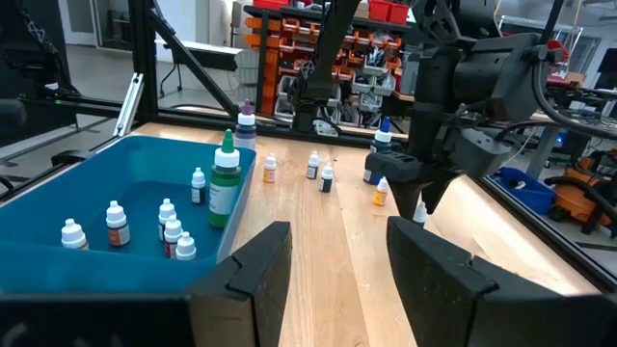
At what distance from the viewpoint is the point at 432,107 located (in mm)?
345

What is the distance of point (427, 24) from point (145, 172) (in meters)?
0.42

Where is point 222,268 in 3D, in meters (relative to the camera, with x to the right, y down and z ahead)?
(-0.019, 0.020, 0.067)

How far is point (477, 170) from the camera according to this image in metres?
0.32

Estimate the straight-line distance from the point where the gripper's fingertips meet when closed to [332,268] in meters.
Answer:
0.25

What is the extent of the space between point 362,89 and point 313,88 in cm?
164.6

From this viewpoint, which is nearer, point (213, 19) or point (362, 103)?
point (362, 103)

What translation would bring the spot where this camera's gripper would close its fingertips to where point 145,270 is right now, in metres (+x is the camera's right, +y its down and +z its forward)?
(-0.136, 0.053, 0.125)

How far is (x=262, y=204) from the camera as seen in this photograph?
44.3 centimetres

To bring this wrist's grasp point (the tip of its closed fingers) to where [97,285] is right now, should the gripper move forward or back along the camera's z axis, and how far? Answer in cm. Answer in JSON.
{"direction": "forward", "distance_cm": 12.8}

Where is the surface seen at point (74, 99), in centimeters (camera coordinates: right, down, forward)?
(-55.3, -17.7, 72.5)

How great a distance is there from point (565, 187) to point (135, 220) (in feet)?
9.71

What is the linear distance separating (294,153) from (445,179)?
13.25 inches

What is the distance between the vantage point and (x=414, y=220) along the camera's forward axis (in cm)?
41.0

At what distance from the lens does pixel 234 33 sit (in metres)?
4.60

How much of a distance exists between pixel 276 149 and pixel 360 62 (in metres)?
1.76

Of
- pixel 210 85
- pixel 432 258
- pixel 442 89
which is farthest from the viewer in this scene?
pixel 210 85

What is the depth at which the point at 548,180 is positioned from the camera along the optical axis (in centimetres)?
256.9

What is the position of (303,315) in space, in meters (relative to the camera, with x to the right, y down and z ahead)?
(-0.007, 0.125, 0.276)

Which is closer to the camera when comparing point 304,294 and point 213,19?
point 304,294

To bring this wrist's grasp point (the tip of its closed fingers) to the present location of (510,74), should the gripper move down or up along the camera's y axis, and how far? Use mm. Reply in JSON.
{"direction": "up", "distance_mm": 106}

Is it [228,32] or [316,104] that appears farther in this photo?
[228,32]

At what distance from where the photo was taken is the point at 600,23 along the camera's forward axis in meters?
4.21

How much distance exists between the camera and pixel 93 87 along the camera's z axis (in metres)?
3.19

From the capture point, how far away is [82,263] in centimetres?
22.9

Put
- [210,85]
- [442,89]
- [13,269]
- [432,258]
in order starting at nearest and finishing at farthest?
[432,258]
[13,269]
[442,89]
[210,85]

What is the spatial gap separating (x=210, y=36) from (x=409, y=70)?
11.690 ft
